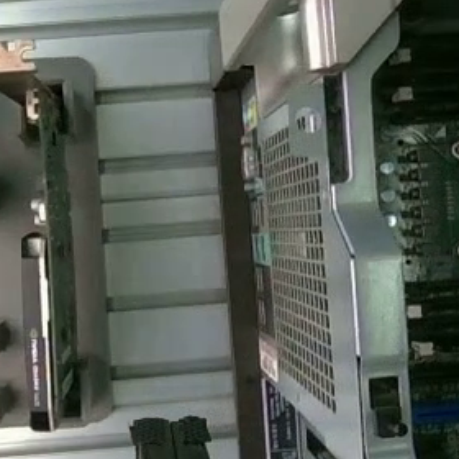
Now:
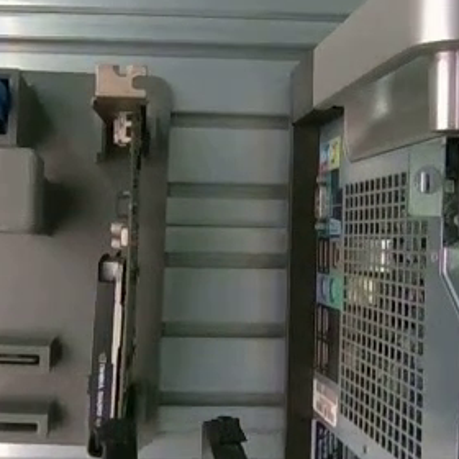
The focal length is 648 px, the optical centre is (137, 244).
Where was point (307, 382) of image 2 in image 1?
[252, 343]
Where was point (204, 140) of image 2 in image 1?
[132, 114]
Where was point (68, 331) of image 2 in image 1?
[12, 315]
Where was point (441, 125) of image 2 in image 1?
[315, 64]
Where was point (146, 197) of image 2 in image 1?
[74, 174]
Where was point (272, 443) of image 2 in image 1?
[226, 408]
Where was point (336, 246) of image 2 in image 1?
[262, 204]
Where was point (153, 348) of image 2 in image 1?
[97, 323]
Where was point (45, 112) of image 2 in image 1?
out of view
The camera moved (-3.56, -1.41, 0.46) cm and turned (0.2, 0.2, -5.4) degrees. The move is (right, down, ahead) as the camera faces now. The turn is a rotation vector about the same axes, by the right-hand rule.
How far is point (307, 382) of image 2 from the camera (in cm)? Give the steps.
In image 1: (252, 343)
Lens distortion: small
Corrected for the turn = (252, 343) rotated by (-0.2, -0.2, 5.4) degrees = (240, 356)
Parallax in x = 240 - 307 = -67 px
Pixels from centre = 240 - 137 = 103 px
Depth = (focal length * move right - pixels from centre * move ahead) / parallax = (648 * (-3.56) - 103 * 0.46) / (-67) = (-2306.88 - 47.38) / (-67) = -2354.26 / (-67) = 35.1 cm
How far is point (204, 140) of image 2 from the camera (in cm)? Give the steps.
In image 1: (132, 114)
Lens distortion: small
Corrected for the turn = (132, 114) rotated by (-0.2, -0.2, 5.4) degrees = (142, 116)
Parallax in x = 142 - 204 = -62 px
Pixels from centre = 142 - 137 = 5 px
Depth = (focal length * move right - pixels from centre * move ahead) / parallax = (648 * (-3.56) - 5 * 0.46) / (-62) = (-2306.88 - 2.3) / (-62) = -2309.18 / (-62) = 37.2 cm
